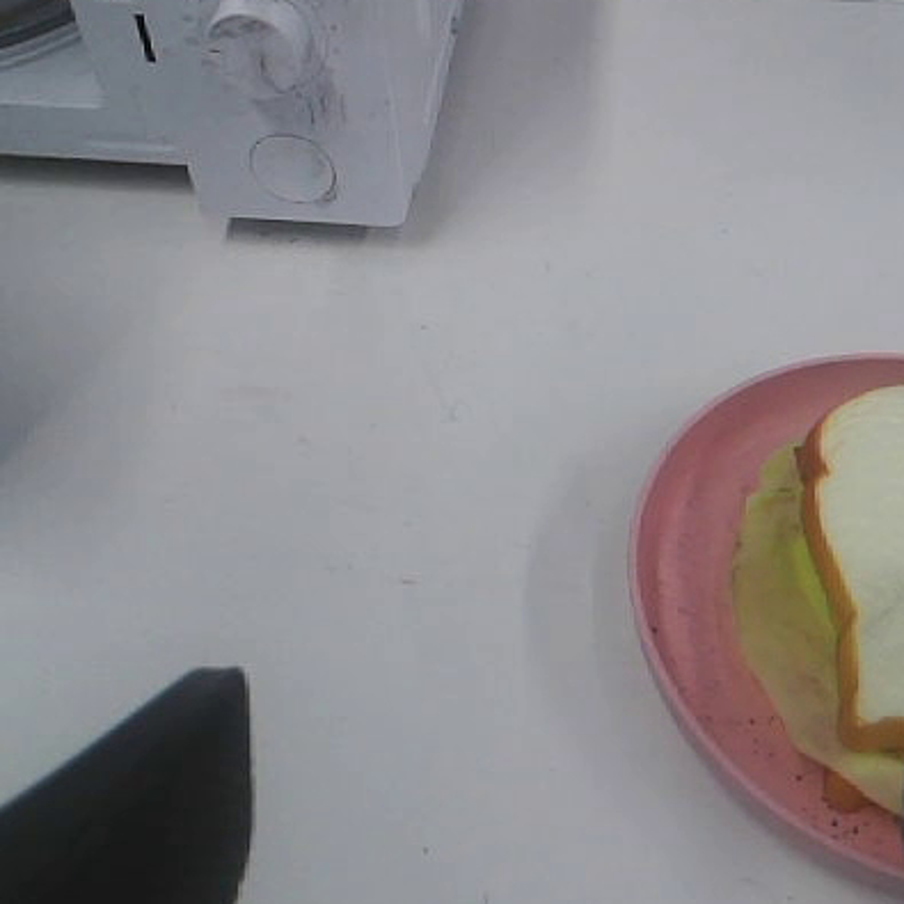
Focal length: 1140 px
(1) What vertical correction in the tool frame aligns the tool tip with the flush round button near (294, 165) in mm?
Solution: You need 12 millimetres up.
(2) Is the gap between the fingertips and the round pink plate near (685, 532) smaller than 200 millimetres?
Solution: No
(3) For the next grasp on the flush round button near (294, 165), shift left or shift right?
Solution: Hmm, left.
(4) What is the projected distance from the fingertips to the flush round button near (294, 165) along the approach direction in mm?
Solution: 406 millimetres or so.
